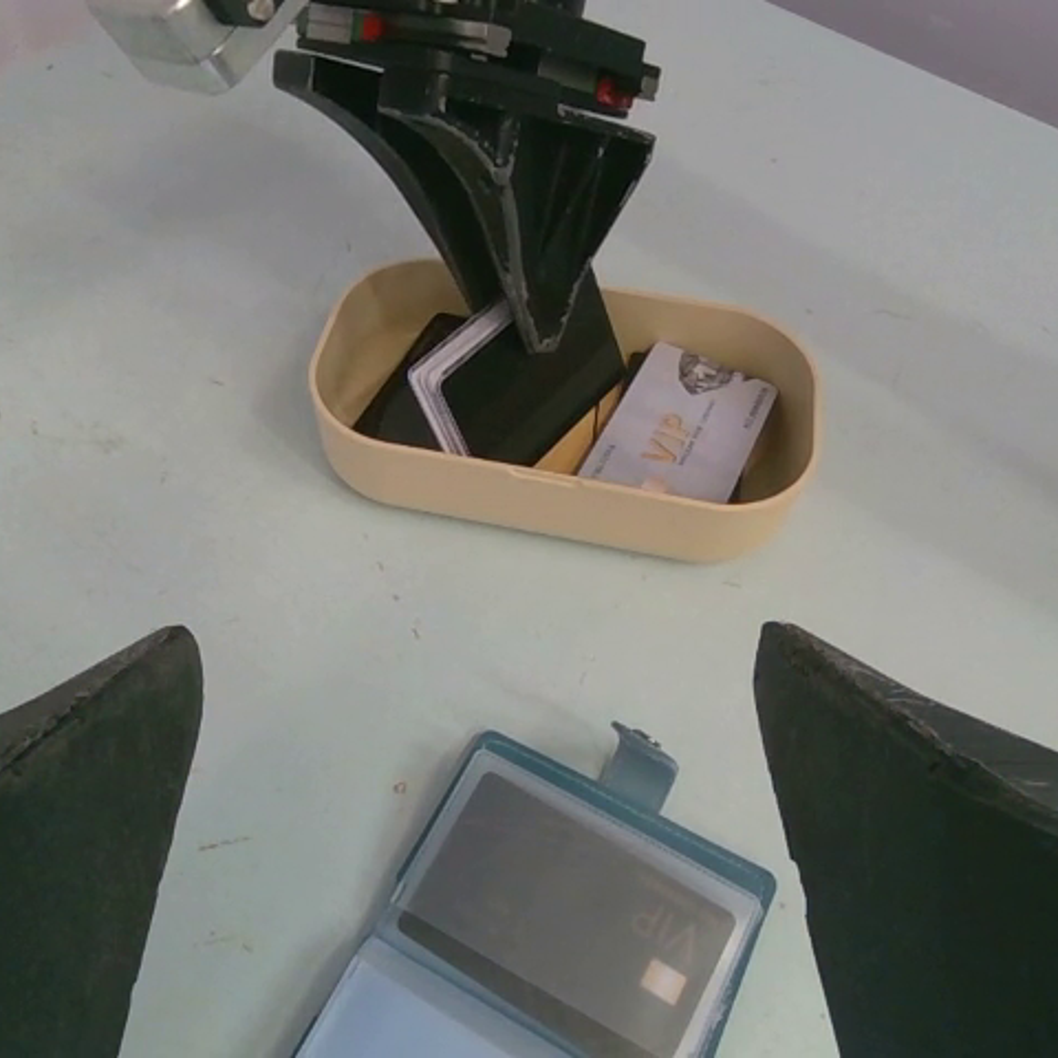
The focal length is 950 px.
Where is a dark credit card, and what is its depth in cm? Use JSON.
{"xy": [543, 909], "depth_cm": 27.6}
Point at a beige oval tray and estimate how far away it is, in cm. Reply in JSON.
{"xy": [479, 490], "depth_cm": 34.0}
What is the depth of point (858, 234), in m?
0.471
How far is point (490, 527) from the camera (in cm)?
36.7
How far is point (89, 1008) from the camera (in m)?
0.107
